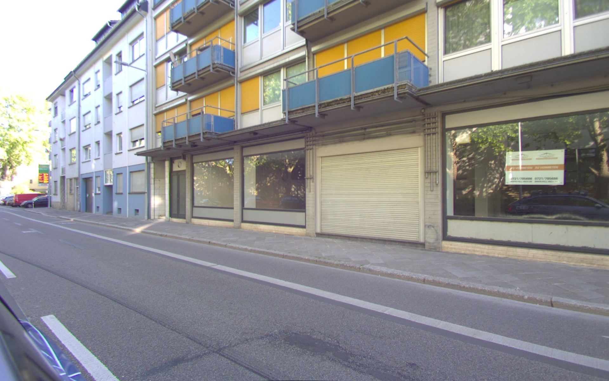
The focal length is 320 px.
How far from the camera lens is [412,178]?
837cm

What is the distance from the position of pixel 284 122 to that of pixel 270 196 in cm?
1030

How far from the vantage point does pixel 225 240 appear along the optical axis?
417 inches

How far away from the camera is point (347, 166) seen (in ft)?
31.9

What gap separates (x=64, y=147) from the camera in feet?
113

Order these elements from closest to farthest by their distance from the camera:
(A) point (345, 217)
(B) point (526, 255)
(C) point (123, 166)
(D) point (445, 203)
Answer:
(B) point (526, 255) → (D) point (445, 203) → (A) point (345, 217) → (C) point (123, 166)

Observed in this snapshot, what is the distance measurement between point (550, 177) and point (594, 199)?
45.8 feet

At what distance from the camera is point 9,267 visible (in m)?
6.80

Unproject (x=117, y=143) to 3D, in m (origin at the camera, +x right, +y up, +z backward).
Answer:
(-13.13, 3.16, -22.76)

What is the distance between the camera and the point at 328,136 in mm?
10178

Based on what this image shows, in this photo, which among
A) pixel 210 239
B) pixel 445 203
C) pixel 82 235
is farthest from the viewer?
pixel 82 235

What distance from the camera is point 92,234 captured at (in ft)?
44.4

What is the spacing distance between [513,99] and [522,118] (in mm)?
503

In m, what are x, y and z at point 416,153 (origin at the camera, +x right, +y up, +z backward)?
(3.07, 0.92, -8.33)

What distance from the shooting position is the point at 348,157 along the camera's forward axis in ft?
31.8

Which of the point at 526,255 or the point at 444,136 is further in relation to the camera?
the point at 444,136

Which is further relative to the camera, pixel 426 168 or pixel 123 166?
pixel 123 166

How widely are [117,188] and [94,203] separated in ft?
17.0

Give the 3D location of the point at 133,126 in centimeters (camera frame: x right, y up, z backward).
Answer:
(-1086, 395, -2060)

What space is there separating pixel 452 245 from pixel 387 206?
1.89m

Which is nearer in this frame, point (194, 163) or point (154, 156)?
point (194, 163)

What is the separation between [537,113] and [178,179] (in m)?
15.2

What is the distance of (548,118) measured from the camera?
664 centimetres
